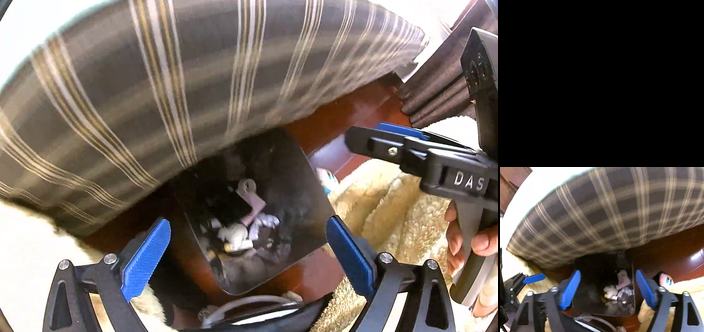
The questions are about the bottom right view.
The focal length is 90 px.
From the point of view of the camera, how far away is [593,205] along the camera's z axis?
0.094 metres

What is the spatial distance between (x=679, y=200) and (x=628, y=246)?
5.75 inches

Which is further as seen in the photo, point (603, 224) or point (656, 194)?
point (603, 224)

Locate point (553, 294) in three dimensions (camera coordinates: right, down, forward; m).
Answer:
(-0.045, 0.042, 0.070)

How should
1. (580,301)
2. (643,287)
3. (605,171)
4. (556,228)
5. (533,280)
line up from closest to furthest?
(605,171), (643,287), (556,228), (533,280), (580,301)

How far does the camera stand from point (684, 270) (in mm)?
284

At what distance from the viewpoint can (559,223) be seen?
110 mm

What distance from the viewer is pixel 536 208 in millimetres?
84

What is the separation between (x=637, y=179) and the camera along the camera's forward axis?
6.6 cm

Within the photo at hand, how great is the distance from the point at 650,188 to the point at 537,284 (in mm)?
354

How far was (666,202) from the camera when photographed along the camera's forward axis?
0.296 feet

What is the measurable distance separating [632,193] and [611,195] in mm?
23

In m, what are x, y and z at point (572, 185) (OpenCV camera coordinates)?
(-0.029, -0.061, 0.070)

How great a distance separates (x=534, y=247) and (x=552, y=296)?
0.463ft

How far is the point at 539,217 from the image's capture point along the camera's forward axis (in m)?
0.095

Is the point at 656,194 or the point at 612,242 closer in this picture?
the point at 656,194

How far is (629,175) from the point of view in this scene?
63mm

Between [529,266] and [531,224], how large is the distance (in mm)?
208

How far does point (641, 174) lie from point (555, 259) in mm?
254

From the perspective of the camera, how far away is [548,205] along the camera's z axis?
84 mm

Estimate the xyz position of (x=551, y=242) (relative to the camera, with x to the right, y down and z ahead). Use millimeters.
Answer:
(-93, -12, 153)

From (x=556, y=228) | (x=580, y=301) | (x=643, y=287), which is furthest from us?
(x=580, y=301)
